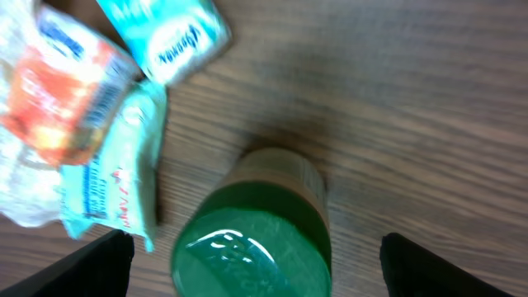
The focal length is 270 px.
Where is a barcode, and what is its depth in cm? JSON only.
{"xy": [109, 91], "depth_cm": 14.9}
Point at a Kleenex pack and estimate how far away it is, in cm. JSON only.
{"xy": [175, 33], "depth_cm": 14.1}
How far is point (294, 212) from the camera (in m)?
0.101
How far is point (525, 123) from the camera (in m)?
0.147
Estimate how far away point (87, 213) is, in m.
0.181
